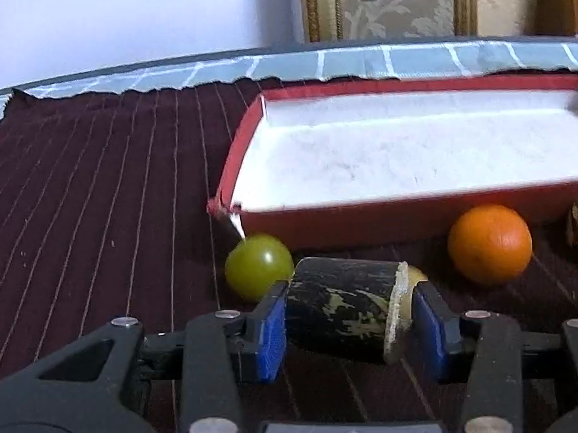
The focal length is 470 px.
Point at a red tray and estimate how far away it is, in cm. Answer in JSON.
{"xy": [545, 208], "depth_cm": 25.2}
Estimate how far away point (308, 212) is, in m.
0.23
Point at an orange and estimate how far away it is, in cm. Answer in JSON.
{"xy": [490, 244], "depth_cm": 21.6}
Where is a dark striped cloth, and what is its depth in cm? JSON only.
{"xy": [75, 202], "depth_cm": 31.9}
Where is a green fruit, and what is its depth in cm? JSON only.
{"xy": [258, 266], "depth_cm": 21.3}
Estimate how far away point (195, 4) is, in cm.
90.8
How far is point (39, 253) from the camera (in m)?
0.26
